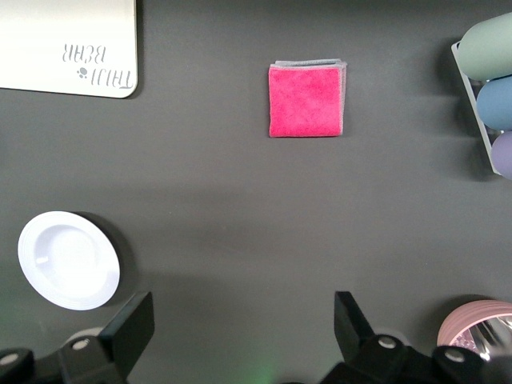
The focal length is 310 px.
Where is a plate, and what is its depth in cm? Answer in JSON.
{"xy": [69, 261], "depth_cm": 64.4}
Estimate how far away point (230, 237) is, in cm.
59.9
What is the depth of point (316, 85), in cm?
49.5
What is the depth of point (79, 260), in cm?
64.0
